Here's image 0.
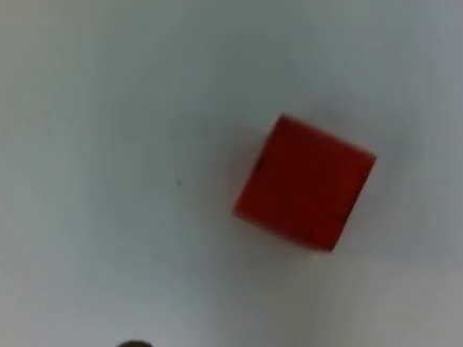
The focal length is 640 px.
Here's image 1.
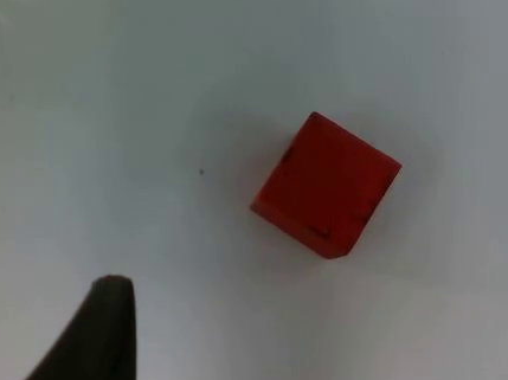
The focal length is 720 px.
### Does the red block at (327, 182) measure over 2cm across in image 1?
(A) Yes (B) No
A

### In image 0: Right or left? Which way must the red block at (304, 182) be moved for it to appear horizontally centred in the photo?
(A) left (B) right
A

